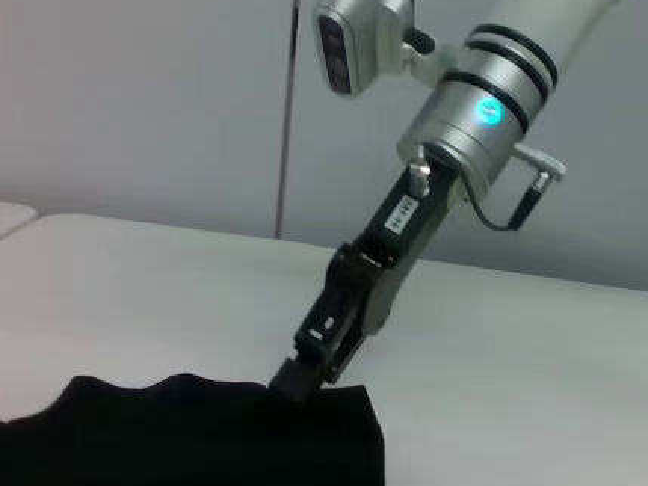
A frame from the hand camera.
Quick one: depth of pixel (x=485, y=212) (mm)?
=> 769
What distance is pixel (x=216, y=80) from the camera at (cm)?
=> 77.0
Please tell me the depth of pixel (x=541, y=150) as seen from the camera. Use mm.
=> 749
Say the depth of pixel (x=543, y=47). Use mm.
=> 472
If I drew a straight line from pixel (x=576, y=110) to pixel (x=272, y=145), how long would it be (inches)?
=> 9.9
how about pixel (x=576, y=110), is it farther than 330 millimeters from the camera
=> Yes
